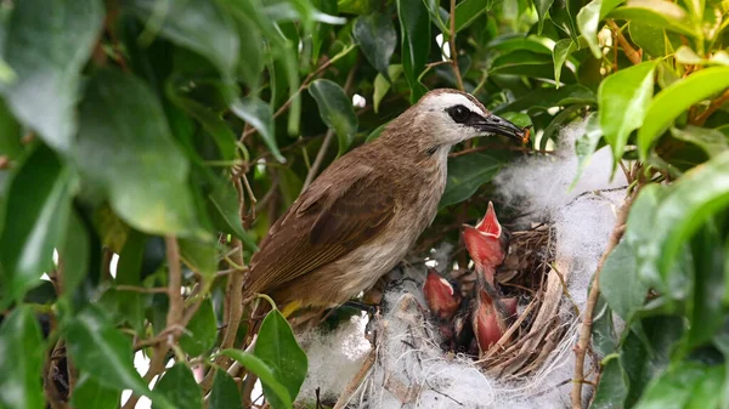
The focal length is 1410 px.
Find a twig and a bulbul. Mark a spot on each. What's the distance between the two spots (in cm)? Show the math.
Twig: at (230, 316), depth ≈ 48.7 cm
Bulbul: at (368, 205), depth ≈ 63.3 cm
Difference in the image plane ≈ 6.1 cm
Depth difference = 63.3 − 48.7 = 14.6 cm
Straight-line distance = √(difference in the image plane² + depth difference²) = √(6.1² + 14.6²) = 15.8 cm
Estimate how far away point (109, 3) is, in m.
0.389
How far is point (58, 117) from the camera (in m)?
0.367
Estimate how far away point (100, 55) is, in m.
0.390
